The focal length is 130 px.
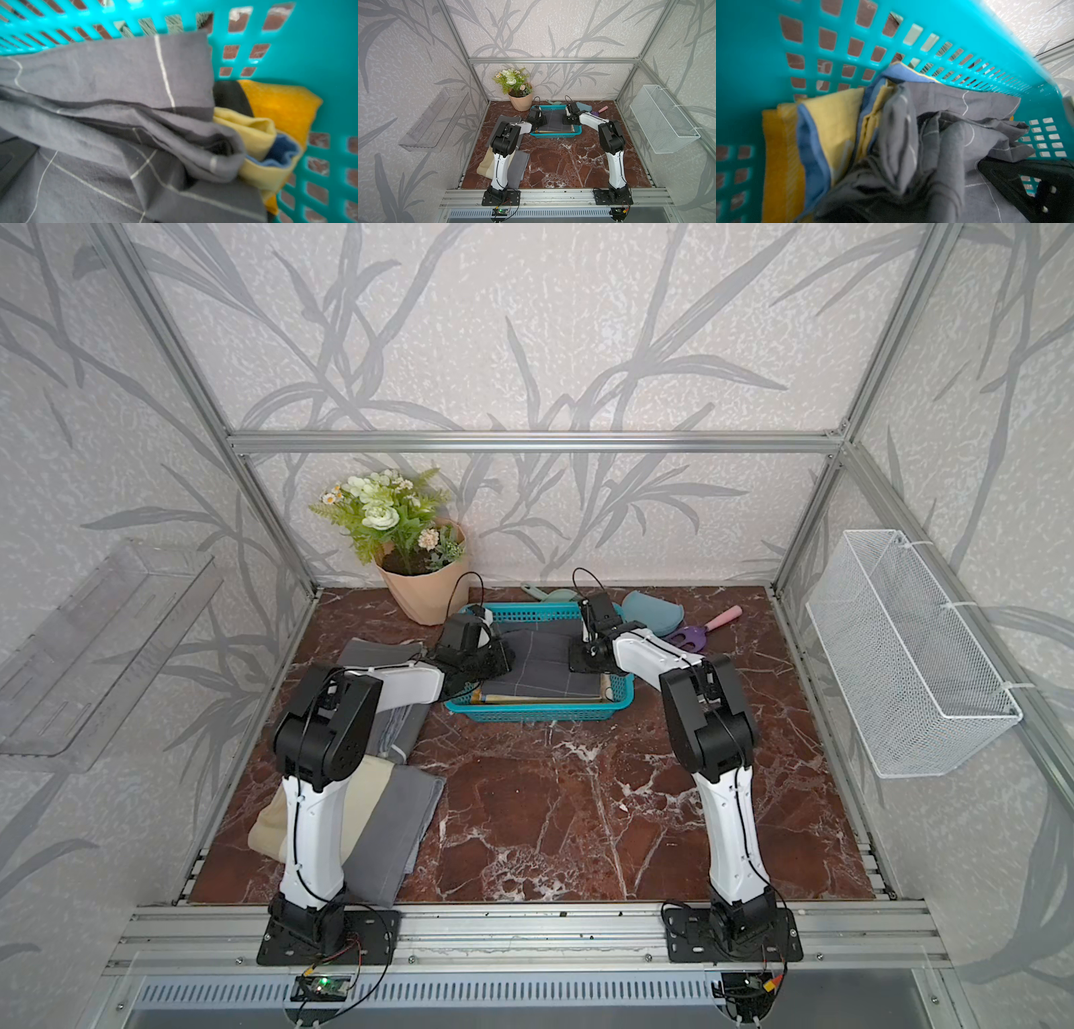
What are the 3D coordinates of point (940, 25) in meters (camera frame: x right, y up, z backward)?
(0.024, 0.041, -0.063)

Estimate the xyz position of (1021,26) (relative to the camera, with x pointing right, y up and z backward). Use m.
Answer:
(0.346, 0.215, -0.339)

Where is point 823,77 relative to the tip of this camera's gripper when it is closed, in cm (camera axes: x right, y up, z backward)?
(-4.2, 6.9, 2.1)

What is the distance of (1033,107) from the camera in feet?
0.614

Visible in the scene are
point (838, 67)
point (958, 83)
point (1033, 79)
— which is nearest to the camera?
point (838, 67)

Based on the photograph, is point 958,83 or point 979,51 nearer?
point 979,51

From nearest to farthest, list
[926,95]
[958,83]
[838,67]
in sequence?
1. [838,67]
2. [926,95]
3. [958,83]

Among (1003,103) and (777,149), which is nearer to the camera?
(777,149)

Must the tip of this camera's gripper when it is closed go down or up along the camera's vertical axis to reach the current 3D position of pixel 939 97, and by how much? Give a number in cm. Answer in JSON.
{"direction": "up", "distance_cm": 6.1}

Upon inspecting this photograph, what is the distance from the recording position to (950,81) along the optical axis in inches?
4.29

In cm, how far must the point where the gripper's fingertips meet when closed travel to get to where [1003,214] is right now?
14.2

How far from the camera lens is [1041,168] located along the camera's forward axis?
0.450 feet

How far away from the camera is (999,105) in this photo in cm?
14.1

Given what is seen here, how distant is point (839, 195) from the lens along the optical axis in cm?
5.9

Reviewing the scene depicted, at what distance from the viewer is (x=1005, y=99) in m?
0.145

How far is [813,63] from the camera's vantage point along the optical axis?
2.48 inches

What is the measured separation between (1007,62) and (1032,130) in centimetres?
16.4

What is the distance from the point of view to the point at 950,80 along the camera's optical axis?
109 millimetres

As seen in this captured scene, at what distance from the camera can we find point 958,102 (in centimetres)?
11.3

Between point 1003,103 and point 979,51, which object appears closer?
point 979,51

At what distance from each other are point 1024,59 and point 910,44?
0.352 ft

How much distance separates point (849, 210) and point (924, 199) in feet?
0.123

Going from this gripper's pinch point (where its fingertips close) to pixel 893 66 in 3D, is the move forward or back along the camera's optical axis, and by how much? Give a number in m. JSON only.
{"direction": "back", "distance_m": 0.020}

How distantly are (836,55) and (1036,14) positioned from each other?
1.634ft

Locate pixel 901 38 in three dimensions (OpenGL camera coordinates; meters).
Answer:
(0.004, 0.035, -0.065)
